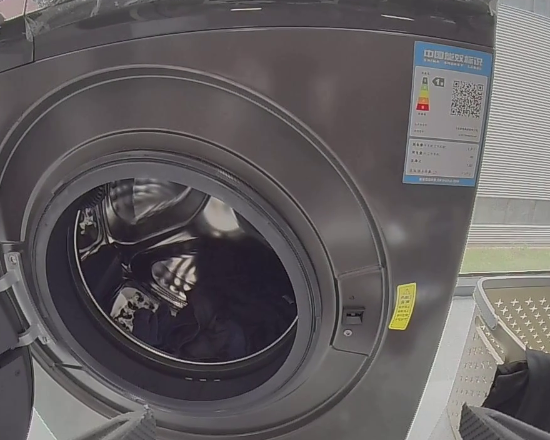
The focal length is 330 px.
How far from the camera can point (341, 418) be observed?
1.154ft

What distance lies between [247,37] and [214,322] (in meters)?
0.402

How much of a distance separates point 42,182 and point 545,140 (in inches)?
55.38

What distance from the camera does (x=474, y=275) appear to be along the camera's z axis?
113.2cm

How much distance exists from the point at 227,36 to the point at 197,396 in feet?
1.300

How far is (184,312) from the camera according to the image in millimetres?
490

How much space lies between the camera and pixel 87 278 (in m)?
0.444

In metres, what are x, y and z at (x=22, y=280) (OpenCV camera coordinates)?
(-0.294, 0.064, 0.321)

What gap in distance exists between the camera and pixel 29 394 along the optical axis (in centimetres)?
31.5

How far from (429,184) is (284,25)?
16.4cm

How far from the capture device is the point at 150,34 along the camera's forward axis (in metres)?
0.221

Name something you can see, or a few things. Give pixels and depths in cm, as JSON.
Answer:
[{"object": "drum", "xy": [303, 420], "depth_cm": 35.9}]

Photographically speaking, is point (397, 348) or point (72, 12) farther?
point (397, 348)

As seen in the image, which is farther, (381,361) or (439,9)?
(381,361)

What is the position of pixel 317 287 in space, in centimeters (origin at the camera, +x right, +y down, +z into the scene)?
(3.9, 6.2, 29.3)

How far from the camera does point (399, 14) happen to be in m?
0.204

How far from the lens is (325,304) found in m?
0.301

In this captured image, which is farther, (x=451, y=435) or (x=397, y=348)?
(x=451, y=435)
